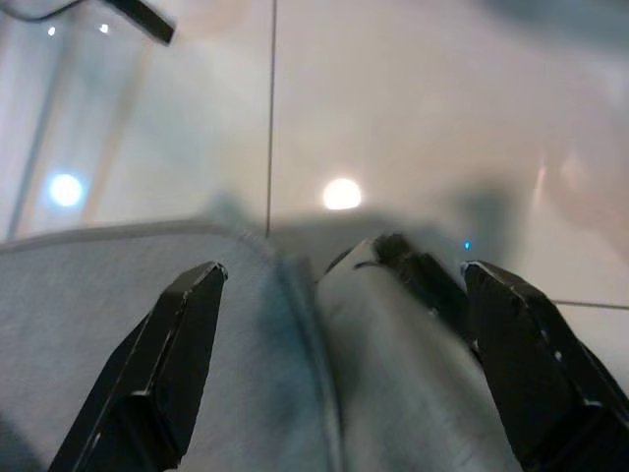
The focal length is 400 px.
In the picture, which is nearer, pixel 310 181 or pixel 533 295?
pixel 533 295

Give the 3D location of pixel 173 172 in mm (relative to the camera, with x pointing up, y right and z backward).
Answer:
(89, -207, -577)

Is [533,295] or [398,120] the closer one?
[533,295]

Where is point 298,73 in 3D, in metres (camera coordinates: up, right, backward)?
(0.216, -0.026, -0.539)

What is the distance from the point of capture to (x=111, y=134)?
1.961ft

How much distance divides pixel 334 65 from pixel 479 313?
0.486 metres

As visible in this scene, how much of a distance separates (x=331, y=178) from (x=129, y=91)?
0.334 meters

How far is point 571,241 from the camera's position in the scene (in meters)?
0.459

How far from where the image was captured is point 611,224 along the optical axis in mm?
448

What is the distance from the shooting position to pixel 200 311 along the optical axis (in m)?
0.093

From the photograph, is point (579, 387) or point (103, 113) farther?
point (103, 113)

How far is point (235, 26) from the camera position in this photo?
56.1 centimetres

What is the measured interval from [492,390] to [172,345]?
7.4 centimetres

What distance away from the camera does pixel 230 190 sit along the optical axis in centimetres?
56.2

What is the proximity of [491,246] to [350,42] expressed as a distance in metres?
0.314

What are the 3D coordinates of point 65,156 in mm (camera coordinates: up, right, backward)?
(119, -387, -615)

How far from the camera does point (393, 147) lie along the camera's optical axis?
50.8 centimetres

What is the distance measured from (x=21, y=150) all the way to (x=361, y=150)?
0.538 meters

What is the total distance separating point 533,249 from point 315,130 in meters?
0.306

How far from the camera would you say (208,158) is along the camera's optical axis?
567mm

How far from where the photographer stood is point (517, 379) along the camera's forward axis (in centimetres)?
8.4
